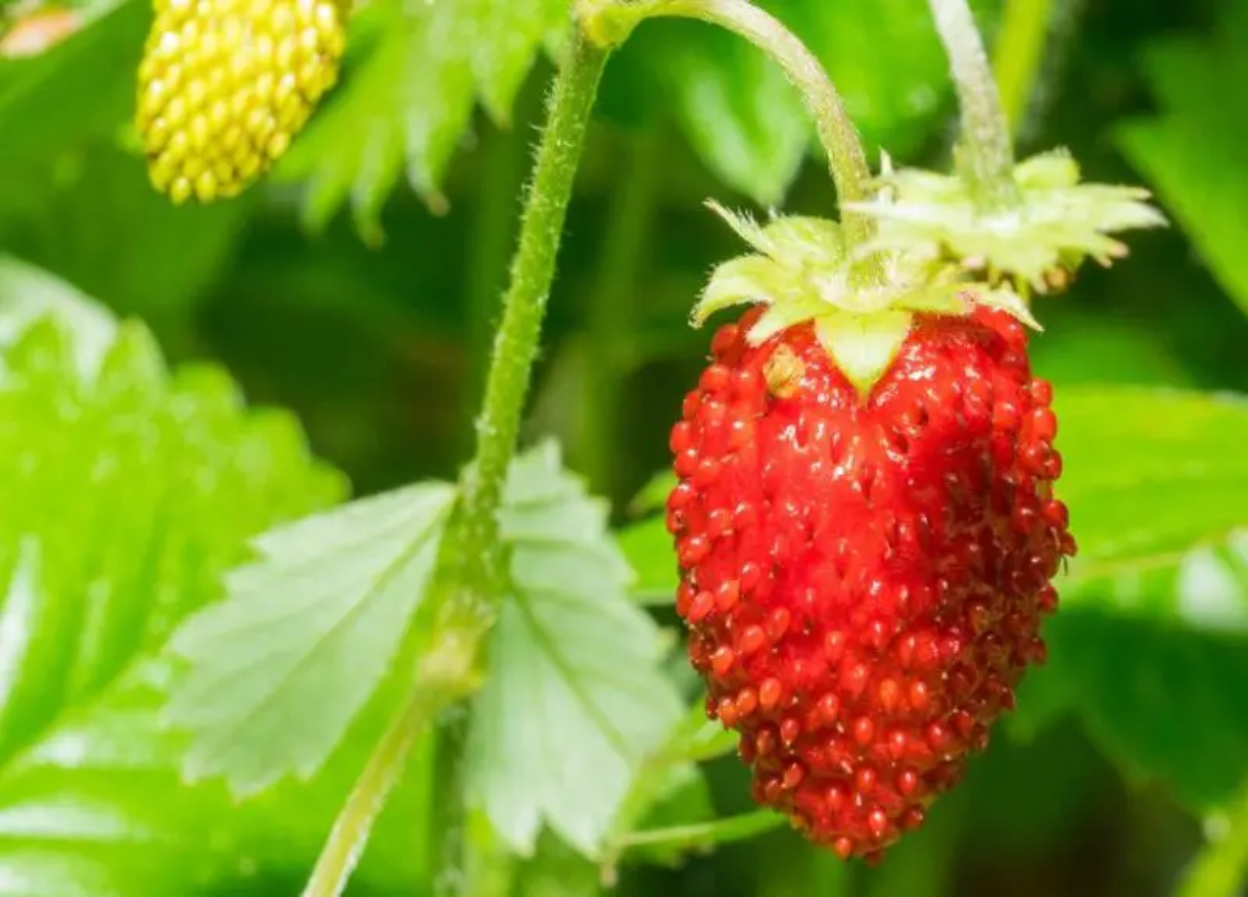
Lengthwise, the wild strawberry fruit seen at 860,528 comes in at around 0.8 inches.
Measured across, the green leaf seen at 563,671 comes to 0.3 inches.
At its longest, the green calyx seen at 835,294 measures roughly 0.4 inches.
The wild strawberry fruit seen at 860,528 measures 0.5 inches across.
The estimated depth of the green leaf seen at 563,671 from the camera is 4.4 inches.
